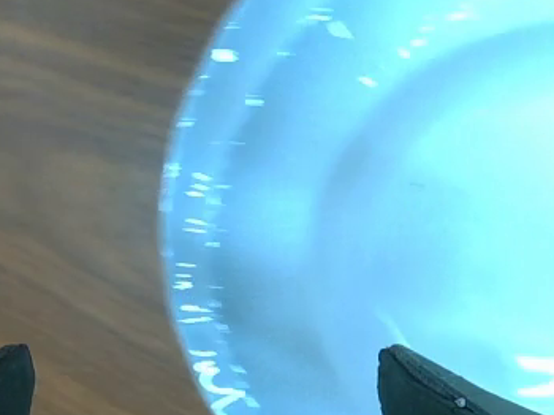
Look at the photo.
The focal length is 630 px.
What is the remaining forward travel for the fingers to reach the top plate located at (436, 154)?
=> Looks like 6.3 cm.
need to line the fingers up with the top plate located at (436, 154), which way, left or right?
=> The answer is right.
